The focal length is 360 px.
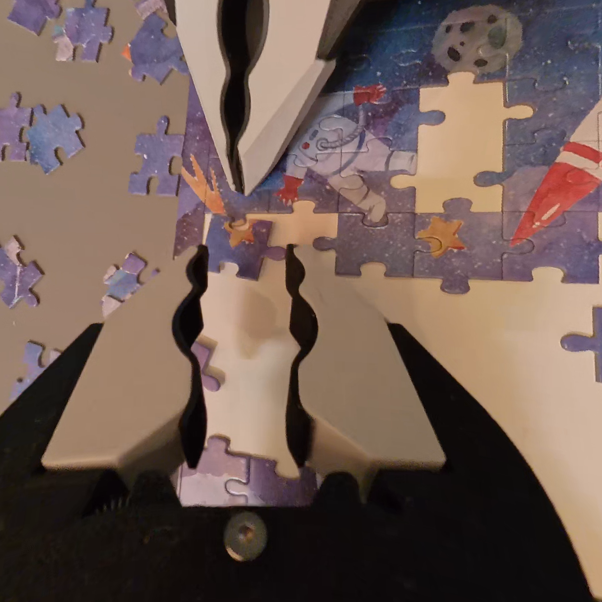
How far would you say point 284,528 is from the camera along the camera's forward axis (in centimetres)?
5.2

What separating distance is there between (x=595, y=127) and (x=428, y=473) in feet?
0.518

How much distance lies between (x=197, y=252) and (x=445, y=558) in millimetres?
102

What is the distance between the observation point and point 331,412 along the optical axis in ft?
0.244

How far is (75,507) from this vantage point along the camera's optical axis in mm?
53

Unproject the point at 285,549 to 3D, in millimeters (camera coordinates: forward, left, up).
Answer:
(50, 3, -33)

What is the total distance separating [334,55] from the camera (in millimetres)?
118

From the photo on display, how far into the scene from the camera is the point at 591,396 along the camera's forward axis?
0.490 feet

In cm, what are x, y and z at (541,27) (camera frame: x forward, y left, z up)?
(15.9, -9.4, 11.1)

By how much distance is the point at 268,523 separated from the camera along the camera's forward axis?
53mm

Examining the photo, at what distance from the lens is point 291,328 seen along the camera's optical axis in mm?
120

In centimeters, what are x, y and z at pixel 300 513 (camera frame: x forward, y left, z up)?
(5.4, 0.1, -3.1)

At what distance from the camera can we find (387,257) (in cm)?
16.0

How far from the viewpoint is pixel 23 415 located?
0.212 feet
